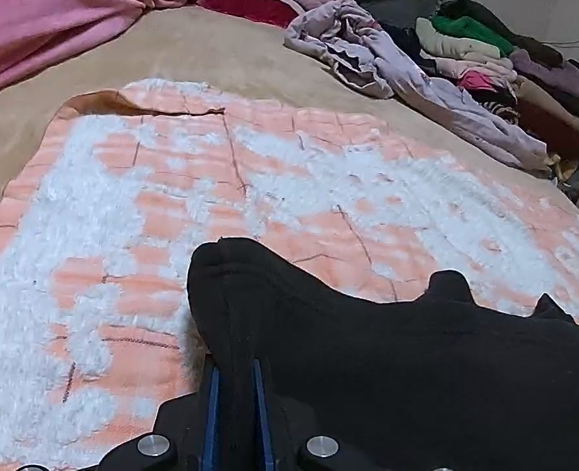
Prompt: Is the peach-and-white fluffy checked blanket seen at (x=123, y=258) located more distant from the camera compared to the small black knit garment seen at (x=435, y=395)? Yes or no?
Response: Yes.

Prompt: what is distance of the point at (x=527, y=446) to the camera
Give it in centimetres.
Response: 13.9

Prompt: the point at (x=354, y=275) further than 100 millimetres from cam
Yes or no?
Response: Yes.

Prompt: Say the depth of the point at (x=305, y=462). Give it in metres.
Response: 0.070

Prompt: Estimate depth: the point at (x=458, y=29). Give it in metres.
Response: 1.501

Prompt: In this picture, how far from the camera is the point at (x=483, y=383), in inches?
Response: 6.3

